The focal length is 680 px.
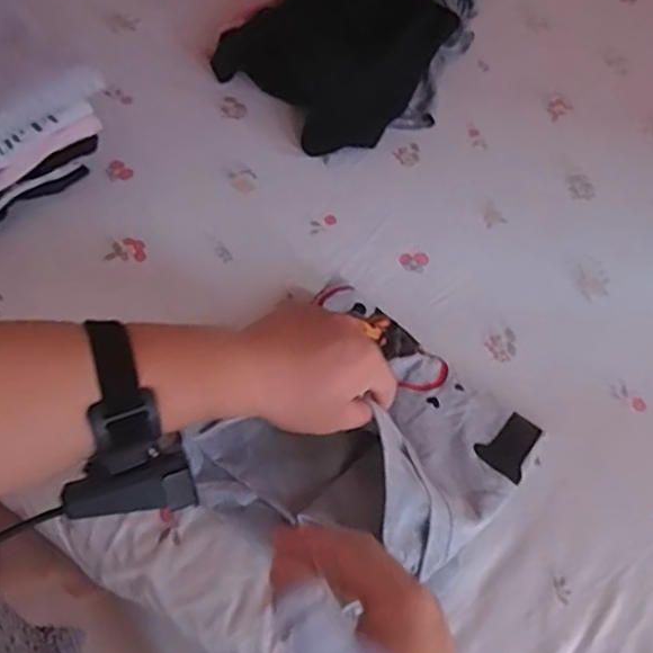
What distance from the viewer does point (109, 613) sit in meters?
0.978

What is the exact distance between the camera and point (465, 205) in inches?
28.20

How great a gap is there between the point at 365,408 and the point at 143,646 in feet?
2.488

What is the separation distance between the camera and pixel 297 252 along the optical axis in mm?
661

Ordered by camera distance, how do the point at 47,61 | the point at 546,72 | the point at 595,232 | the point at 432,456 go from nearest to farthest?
the point at 432,456, the point at 47,61, the point at 595,232, the point at 546,72

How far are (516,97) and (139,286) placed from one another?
1.585ft

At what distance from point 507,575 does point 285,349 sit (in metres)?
0.257

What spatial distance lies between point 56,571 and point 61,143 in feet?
1.961

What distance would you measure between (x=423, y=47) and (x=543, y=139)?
16.4 centimetres

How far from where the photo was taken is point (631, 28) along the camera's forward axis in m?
0.879

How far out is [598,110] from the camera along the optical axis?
0.800 meters

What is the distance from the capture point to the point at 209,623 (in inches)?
19.08

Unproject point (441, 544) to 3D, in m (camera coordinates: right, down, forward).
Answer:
(0.080, 0.153, 0.464)

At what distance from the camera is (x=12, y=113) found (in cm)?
57.4

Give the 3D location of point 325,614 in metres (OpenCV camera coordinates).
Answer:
(-0.001, 0.126, 0.287)

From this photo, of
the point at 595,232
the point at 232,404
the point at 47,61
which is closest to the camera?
the point at 232,404

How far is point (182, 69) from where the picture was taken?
750mm

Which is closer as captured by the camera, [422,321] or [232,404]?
[232,404]

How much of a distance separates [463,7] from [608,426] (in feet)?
1.820

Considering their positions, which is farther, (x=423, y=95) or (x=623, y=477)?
(x=423, y=95)

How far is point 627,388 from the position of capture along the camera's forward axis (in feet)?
1.975

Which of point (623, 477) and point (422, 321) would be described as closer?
point (623, 477)

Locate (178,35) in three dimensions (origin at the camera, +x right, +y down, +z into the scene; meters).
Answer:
(-0.167, -0.322, 0.774)
